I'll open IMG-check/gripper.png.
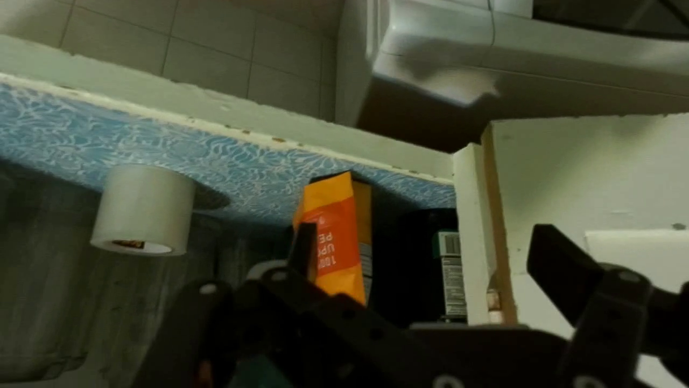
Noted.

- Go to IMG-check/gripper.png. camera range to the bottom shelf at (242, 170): 26.1 cm
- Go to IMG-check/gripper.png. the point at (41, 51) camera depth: 17.8 cm
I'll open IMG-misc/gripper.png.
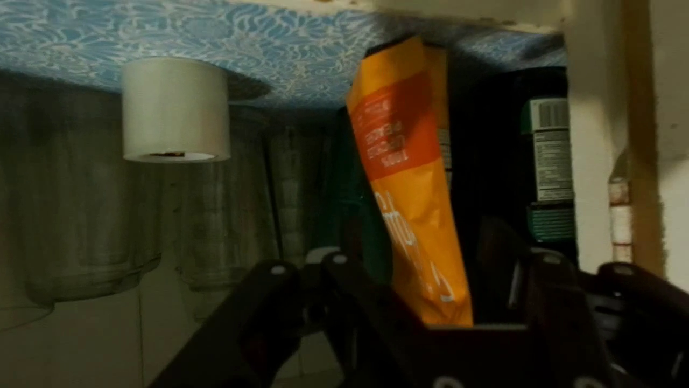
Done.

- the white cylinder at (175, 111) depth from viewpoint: 21.0 cm
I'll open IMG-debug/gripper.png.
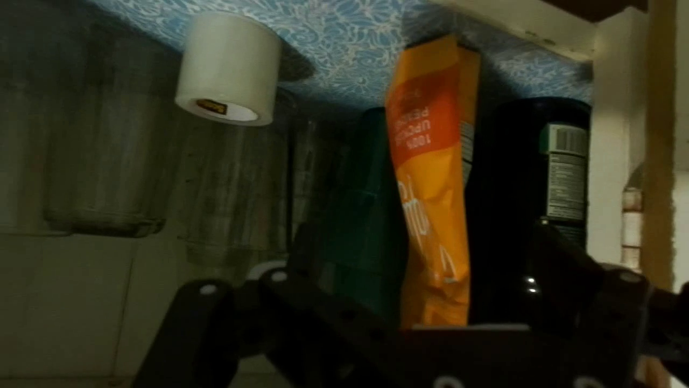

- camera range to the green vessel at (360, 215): 32.2 cm
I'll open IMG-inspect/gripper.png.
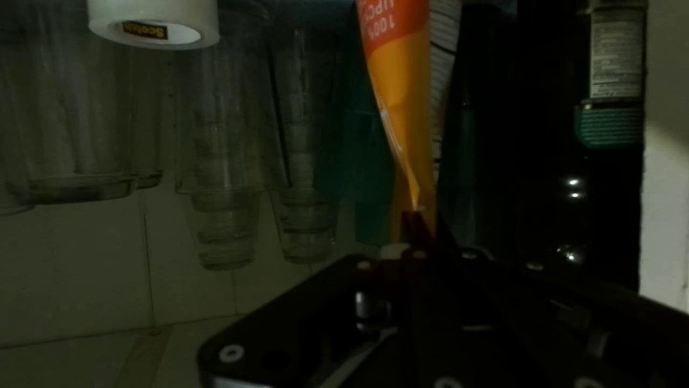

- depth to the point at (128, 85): 27.9 cm
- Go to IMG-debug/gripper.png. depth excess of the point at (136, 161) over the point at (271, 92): 4.6 cm
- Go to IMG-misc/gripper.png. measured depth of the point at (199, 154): 24.6 cm
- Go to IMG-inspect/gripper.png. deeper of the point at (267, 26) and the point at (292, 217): the point at (292, 217)
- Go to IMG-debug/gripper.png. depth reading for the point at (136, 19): 24.1 cm
